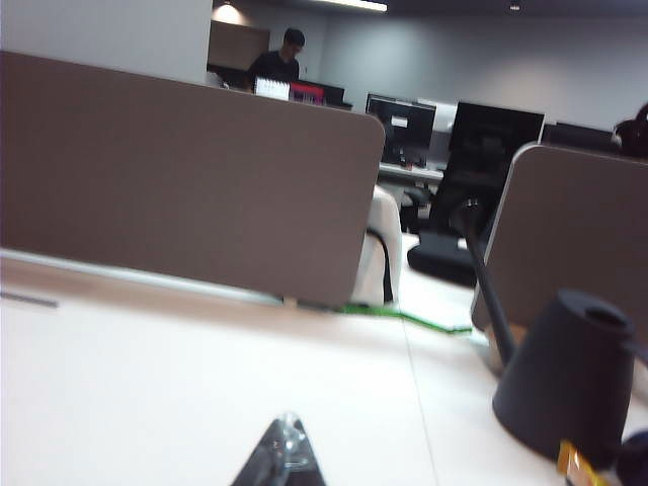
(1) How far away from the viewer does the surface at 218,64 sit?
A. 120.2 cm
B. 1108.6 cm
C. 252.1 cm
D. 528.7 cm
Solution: D.
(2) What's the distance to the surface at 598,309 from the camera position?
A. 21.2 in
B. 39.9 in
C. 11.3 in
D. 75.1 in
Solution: A.
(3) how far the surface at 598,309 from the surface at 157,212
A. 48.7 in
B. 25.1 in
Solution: B.
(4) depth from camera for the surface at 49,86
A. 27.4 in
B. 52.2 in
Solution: A.
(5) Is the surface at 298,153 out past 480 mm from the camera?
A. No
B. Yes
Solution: B.
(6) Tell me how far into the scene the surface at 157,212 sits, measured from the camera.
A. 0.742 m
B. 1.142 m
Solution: A.
